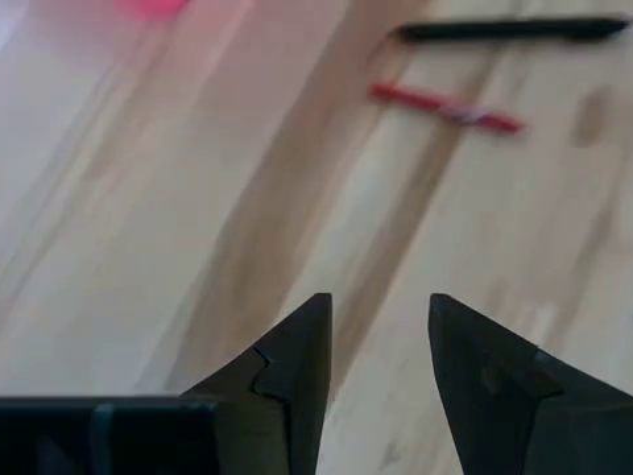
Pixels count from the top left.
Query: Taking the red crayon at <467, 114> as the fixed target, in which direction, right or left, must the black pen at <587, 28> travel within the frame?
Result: left
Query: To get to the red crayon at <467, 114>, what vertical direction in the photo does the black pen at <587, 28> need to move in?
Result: down
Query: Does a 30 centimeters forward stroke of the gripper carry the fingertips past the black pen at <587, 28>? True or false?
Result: true
